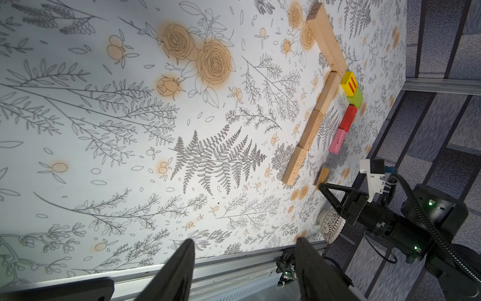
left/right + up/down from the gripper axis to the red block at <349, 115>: The gripper should go 271 millimetres right and 33 millimetres down.
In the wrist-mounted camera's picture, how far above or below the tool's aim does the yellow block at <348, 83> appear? Around 43 millimetres up, I think.
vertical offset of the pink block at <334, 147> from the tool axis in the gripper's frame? Move the gripper 105 millimetres down.
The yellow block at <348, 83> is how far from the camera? Depth: 362 millimetres.
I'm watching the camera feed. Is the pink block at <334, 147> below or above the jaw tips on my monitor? In the frame, the pink block at <334, 147> is above the jaw tips.
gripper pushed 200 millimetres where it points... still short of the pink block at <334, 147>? yes
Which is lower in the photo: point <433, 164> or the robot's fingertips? The robot's fingertips are lower in the photo.
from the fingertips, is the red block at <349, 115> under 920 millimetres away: yes
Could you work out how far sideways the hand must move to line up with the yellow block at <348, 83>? It's 226 millimetres right.
